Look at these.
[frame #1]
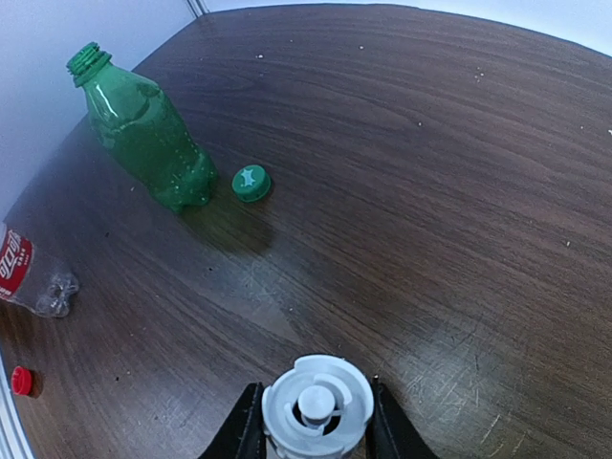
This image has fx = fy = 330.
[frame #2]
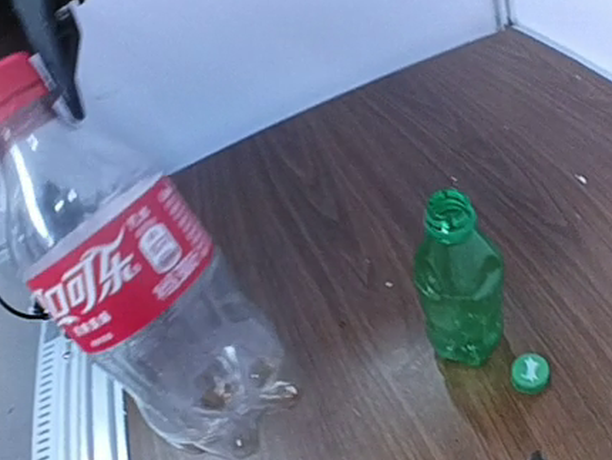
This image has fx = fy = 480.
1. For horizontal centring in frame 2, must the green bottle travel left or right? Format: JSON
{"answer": "left"}
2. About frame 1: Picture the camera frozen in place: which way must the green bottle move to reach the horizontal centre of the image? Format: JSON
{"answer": "right"}
